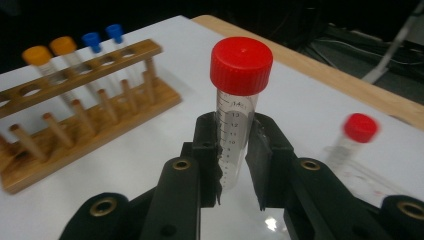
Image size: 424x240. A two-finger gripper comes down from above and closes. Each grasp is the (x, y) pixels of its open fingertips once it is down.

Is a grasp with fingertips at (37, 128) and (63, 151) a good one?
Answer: No

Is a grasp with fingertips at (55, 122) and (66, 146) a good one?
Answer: Yes

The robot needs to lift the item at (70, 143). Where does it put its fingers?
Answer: [[52, 143], [64, 126]]

